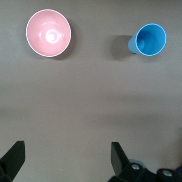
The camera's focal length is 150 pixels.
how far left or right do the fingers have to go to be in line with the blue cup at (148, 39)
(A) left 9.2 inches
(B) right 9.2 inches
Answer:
B
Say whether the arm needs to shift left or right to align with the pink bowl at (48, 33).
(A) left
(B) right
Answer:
A
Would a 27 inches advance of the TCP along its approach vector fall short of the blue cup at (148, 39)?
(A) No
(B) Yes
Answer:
A
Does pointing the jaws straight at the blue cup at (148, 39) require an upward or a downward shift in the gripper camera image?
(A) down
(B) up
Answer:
B
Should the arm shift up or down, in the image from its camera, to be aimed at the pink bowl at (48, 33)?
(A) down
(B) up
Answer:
B
